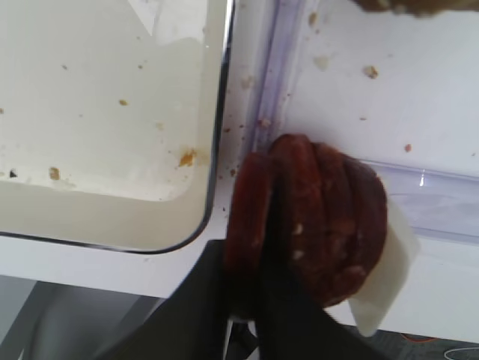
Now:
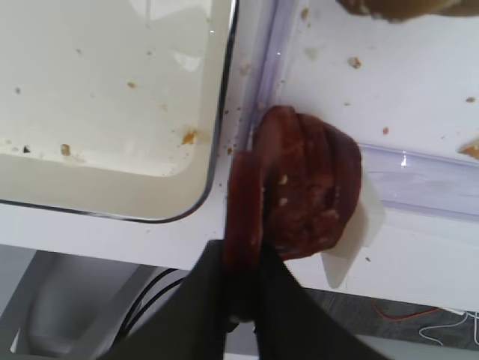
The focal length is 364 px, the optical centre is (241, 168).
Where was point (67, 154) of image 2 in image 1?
[56, 178]
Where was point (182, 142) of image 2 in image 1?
[180, 164]
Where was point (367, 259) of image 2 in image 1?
hidden
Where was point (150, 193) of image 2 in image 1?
[145, 220]
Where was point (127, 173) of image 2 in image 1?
[121, 198]
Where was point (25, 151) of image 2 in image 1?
[11, 175]
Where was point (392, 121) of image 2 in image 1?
[414, 136]
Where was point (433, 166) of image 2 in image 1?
[464, 186]
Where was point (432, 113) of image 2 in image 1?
[461, 127]
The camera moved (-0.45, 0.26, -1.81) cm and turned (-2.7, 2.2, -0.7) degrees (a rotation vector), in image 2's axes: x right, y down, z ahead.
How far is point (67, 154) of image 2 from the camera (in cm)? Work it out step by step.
In image 1: (56, 178)
Lens distortion: small
Without the rotation = (56, 178) rotated by (2.7, -2.2, 0.7) degrees = (38, 158)
Parallax in x = 38 - 67 = -29 px
Pixels from centre = 38 - 241 = -203 px
Depth = (focal length · move right - pixels from centre · move ahead) / parallax = (364 · (-0.45) - (-203) · (-1.81)) / (-29) = (-163.8 - 367.43) / (-29) = -531.23 / (-29) = 18.3 cm
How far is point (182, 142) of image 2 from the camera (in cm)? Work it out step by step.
In image 1: (180, 164)
Lens distortion: small
Without the rotation = (180, 164) rotated by (2.7, -2.2, 0.7) degrees = (166, 146)
Parallax in x = 166 - 182 = -16 px
Pixels from centre = 166 - 241 = -75 px
Depth = (focal length · move right - pixels from centre · move ahead) / parallax = (364 · (-0.45) - (-75) · (-1.81)) / (-16) = (-163.8 - 135.75) / (-16) = -299.55 / (-16) = 18.7 cm
